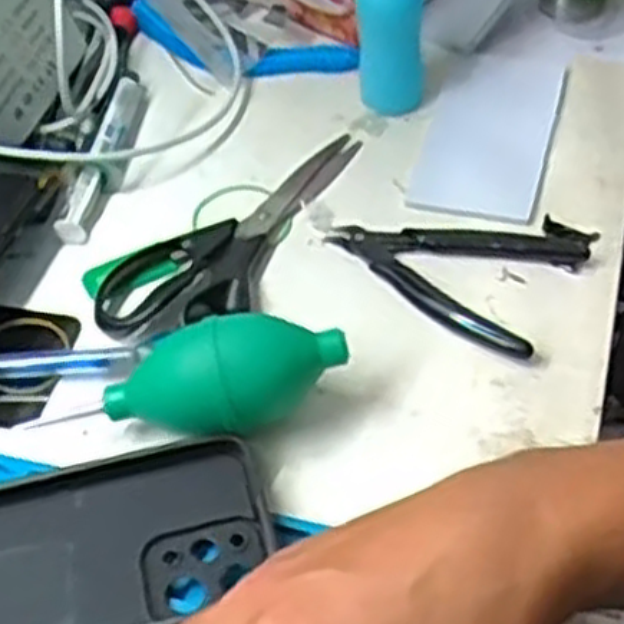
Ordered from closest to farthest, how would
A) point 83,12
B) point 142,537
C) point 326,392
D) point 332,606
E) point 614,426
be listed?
1. point 332,606
2. point 142,537
3. point 326,392
4. point 614,426
5. point 83,12

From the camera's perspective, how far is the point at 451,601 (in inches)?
11.83

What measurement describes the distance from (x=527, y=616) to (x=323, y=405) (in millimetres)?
175

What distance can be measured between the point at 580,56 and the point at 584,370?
237mm

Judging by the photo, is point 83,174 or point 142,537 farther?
point 83,174

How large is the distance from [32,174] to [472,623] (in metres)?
0.353

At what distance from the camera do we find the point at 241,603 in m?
0.322

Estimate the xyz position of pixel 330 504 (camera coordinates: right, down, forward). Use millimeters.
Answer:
(8, 79, 420)

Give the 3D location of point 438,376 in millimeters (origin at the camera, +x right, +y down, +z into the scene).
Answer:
(57, 29, 466)

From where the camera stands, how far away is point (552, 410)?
1.462 feet

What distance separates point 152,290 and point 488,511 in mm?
244

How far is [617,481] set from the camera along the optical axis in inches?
12.88

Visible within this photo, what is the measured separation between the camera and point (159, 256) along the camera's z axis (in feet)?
1.714

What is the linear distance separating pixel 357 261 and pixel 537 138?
130 millimetres

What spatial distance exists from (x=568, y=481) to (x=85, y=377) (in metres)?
0.240

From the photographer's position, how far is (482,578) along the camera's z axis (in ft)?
0.994

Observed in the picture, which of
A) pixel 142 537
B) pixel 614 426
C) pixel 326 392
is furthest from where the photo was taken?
pixel 614 426

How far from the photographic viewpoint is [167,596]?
395mm

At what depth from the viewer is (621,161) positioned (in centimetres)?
55.5

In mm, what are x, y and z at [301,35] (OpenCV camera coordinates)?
(-6, -176, 663)

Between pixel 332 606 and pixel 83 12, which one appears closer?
pixel 332 606

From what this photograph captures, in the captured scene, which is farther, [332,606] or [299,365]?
[299,365]

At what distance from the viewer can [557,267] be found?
0.499 m
